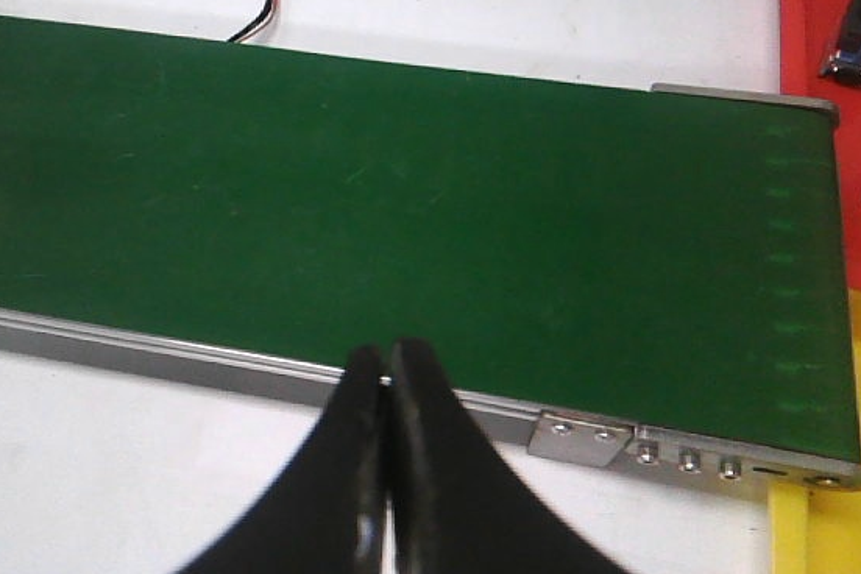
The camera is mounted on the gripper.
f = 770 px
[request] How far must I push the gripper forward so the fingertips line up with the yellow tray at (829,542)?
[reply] 148 mm.
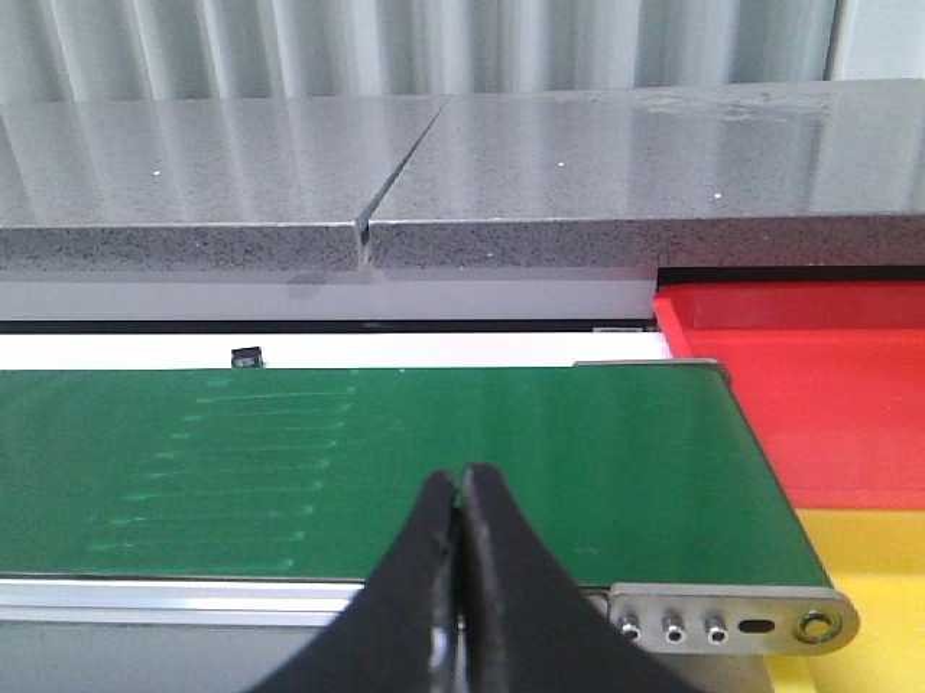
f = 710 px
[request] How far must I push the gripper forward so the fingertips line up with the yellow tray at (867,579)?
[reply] 167 mm.
